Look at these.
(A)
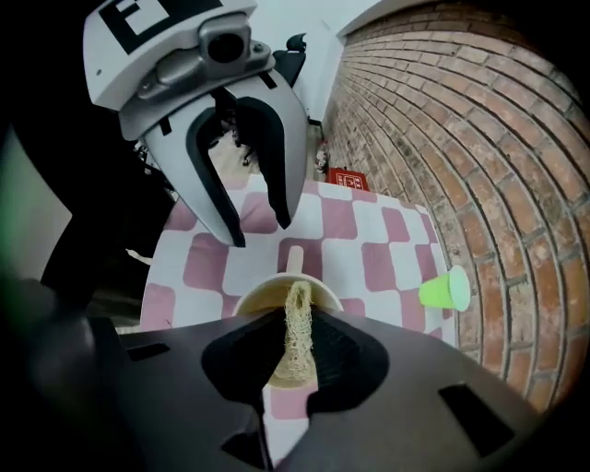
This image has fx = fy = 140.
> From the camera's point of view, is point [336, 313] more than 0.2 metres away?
No.
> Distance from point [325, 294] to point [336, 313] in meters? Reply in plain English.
approx 0.025 metres
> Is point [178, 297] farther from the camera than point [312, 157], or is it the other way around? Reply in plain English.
It's point [312, 157].
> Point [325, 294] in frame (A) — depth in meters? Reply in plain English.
It's roughly 0.119 metres from the lens.
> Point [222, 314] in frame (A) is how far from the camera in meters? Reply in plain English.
0.162 metres.
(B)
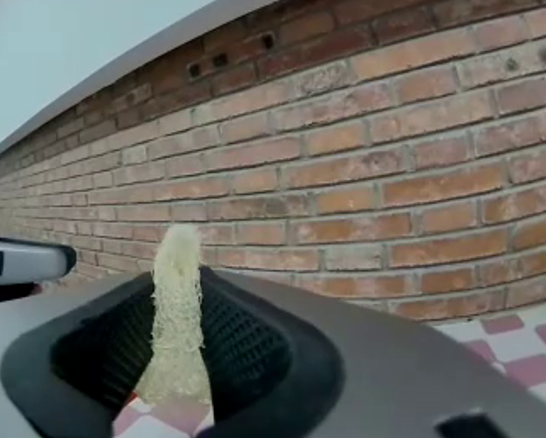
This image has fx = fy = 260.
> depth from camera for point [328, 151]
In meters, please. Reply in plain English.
The depth is 0.524 metres.
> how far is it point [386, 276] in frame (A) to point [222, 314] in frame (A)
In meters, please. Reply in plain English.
It comes to 0.264 metres.
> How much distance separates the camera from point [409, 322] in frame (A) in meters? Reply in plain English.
0.183 metres from the camera.
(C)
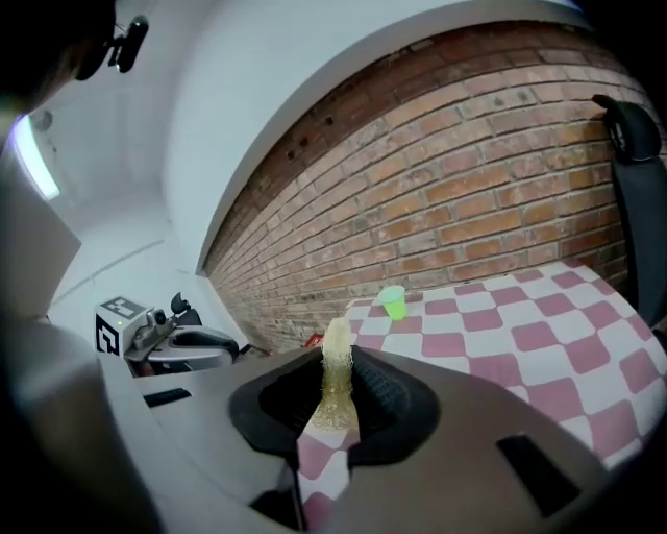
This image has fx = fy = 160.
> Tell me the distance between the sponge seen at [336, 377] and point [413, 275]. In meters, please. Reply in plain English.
My estimate is 0.471 metres.
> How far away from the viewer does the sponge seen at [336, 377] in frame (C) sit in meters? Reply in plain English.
Approximately 0.096 metres.
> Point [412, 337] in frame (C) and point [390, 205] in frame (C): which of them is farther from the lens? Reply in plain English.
Point [390, 205] in frame (C) is further away.
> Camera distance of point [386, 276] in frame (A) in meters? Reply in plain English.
It's 0.215 metres away.
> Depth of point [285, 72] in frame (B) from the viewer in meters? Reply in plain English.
Point [285, 72] in frame (B) sits about 0.498 metres away.
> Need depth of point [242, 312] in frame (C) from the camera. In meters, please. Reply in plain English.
It's about 1.649 metres away.
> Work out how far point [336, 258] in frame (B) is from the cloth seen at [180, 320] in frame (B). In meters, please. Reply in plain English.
Estimated: 0.501 metres.
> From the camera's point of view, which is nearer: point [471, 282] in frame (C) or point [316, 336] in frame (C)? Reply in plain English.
The closer one is point [471, 282] in frame (C).
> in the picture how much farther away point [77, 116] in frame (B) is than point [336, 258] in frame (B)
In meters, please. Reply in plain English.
Estimated 0.153 metres.
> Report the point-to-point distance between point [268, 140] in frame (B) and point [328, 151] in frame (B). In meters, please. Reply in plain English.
Straight line: 0.126 metres.
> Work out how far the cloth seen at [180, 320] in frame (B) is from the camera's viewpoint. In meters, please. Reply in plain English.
About 0.103 metres.
